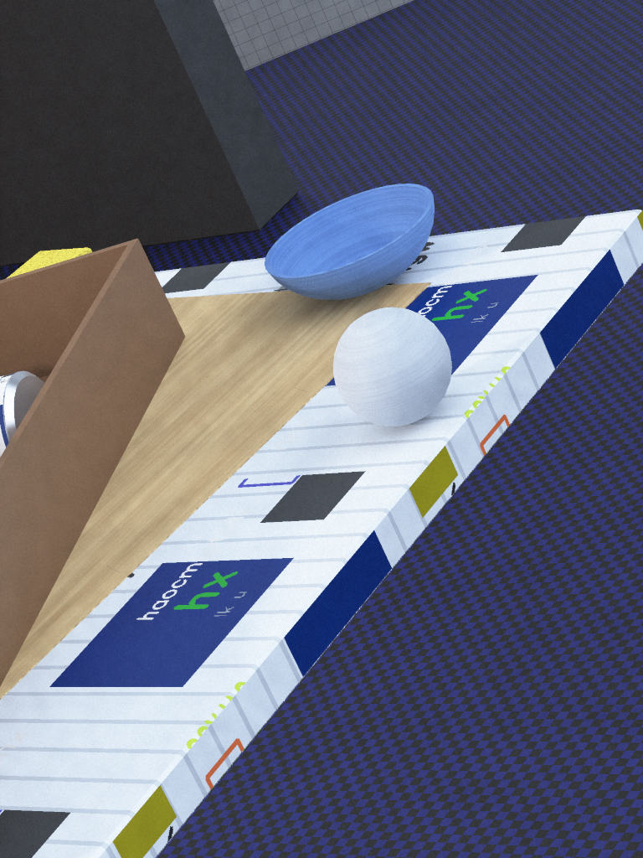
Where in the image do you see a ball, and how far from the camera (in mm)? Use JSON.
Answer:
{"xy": [392, 366], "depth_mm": 1519}

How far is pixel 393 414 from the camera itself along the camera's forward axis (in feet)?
5.03

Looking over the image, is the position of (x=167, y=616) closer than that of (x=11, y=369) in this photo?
Yes

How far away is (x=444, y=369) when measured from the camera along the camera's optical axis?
1.53m

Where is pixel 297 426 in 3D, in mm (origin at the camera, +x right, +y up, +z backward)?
(-14, 2, -1619)

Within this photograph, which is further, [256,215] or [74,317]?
[256,215]

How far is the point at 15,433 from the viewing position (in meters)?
1.58

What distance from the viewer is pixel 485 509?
9.282 feet

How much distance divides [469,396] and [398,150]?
91.99 inches

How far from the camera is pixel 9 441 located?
5.348ft

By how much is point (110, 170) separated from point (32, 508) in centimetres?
236.5

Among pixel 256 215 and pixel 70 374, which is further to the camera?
pixel 256 215

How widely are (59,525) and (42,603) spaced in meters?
0.06

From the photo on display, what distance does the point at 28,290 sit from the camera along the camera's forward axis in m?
1.81

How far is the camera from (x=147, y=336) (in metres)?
1.76

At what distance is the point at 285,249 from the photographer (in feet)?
5.88

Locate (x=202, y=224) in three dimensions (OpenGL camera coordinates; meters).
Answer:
(-0.166, 0.285, -3.855)

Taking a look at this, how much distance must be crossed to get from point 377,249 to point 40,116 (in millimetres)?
2170
